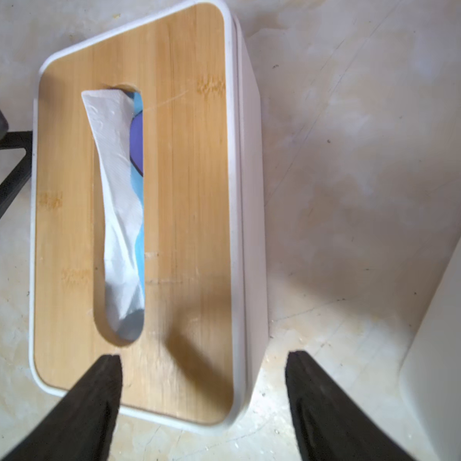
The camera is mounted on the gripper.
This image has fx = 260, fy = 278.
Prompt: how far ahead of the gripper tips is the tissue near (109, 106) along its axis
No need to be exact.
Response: 8 centimeters

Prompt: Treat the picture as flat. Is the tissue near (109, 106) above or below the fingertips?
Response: above

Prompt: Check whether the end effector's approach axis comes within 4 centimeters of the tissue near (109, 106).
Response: no

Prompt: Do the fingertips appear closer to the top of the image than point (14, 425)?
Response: yes

